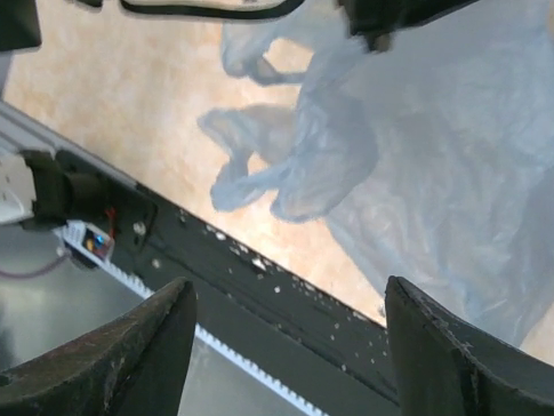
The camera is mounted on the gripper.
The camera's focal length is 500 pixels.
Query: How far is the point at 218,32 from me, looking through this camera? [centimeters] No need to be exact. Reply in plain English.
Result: In this image, the depth of the point at 218,32 is roughly 58cm.
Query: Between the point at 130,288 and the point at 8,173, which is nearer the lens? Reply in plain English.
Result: Of the point at 8,173 and the point at 130,288, the one in front from the camera's view is the point at 8,173.
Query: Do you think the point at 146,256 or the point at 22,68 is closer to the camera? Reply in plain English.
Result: Comparing the point at 146,256 with the point at 22,68, the nearer to the camera is the point at 146,256.
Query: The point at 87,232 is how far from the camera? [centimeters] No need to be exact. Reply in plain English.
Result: The camera sees the point at 87,232 at a depth of 68cm.
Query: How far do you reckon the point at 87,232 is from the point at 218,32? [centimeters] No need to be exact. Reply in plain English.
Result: The point at 218,32 lies at a distance from the point at 87,232 of about 32cm.
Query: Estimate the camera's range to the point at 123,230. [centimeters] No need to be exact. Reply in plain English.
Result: From the lens, the point at 123,230 is about 65cm away.
